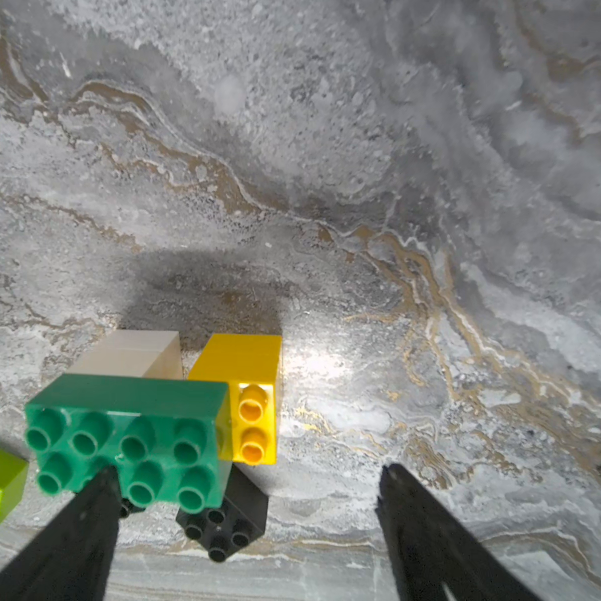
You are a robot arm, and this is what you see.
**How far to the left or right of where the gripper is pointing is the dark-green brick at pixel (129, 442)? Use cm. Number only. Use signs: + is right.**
-3.9

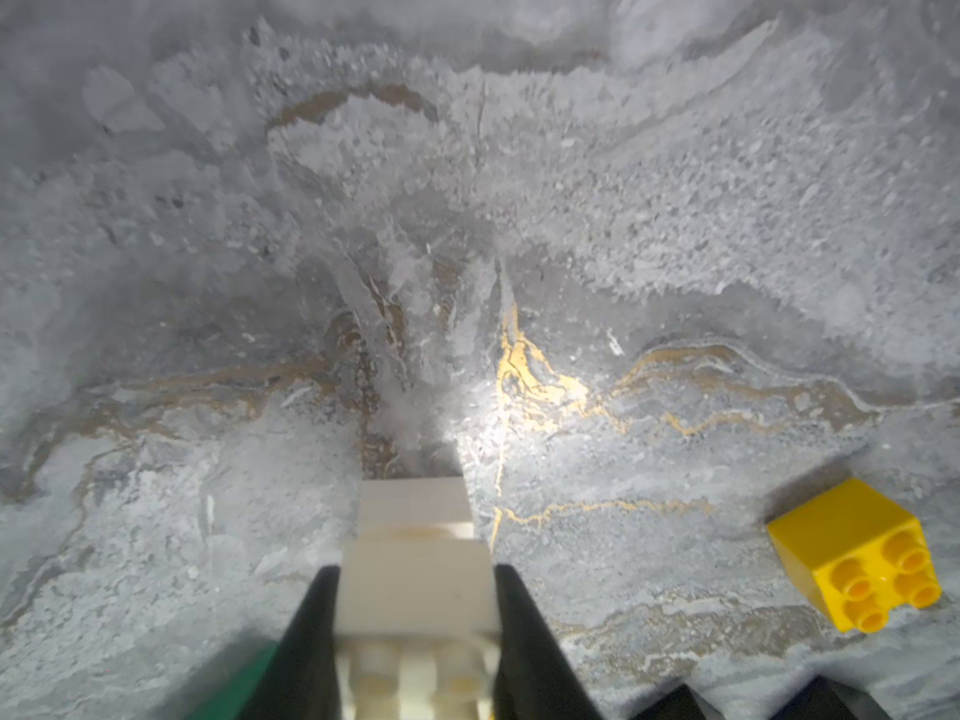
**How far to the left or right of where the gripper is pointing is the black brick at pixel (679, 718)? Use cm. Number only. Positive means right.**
10.0

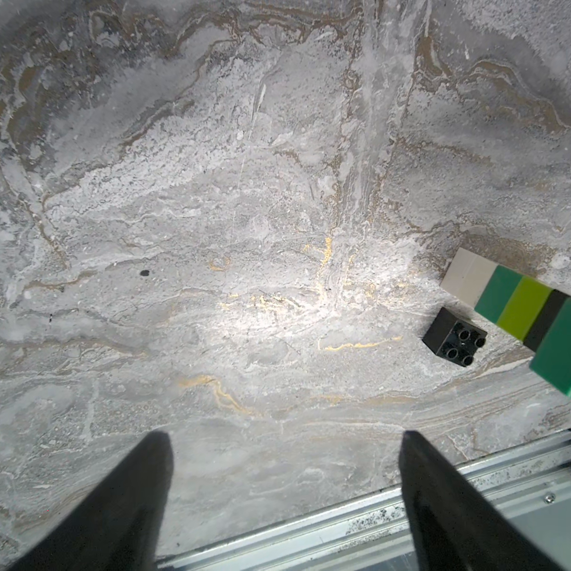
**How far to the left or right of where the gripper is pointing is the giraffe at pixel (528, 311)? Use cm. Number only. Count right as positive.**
12.4

